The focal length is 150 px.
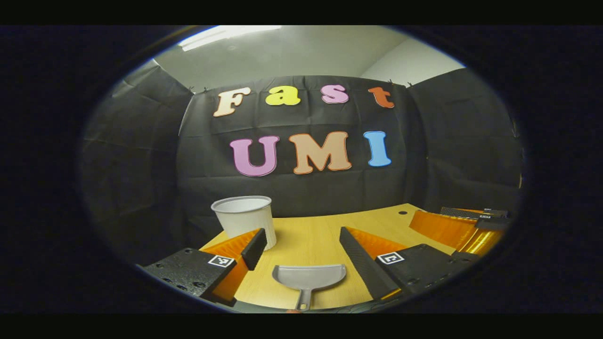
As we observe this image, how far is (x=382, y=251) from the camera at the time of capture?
3.23 inches

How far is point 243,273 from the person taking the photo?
0.250ft

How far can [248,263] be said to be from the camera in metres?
0.087

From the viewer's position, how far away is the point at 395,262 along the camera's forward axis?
5.7 cm

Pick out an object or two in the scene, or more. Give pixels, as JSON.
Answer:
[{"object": "desk", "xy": [320, 235]}]

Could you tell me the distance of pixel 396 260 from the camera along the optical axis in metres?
0.058

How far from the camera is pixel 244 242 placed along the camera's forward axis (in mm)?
103

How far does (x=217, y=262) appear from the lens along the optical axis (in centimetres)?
6.1

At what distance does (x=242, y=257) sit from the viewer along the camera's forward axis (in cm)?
8.3
